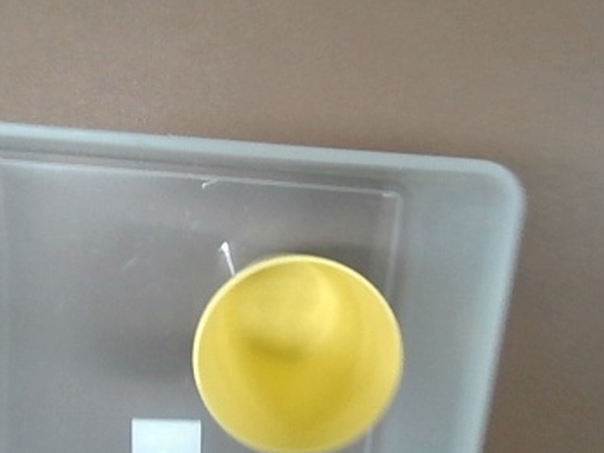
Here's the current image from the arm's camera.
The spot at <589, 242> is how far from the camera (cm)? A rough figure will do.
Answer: It's about 34cm away.
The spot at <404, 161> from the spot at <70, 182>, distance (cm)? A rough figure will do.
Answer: Somewhere around 17cm.
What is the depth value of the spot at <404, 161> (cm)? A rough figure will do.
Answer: The camera is 22cm from the spot at <404, 161>.
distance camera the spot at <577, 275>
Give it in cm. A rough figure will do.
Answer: Its depth is about 34cm.
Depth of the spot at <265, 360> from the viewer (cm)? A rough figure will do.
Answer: Maybe 32cm.
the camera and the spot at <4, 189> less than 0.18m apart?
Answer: no
